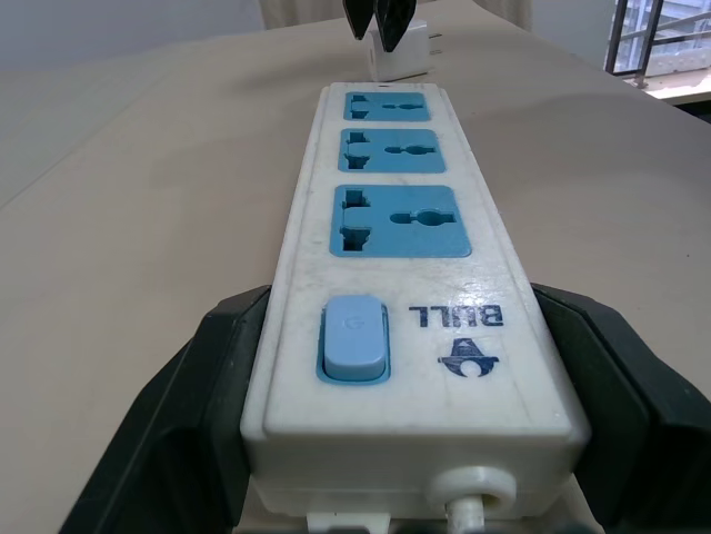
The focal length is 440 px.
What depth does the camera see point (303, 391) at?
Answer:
About 7 cm
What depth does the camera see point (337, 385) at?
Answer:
About 7 cm
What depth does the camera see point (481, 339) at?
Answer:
About 8 cm
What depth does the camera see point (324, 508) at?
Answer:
About 8 cm
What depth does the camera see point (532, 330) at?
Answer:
About 8 cm
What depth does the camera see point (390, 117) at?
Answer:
About 17 cm
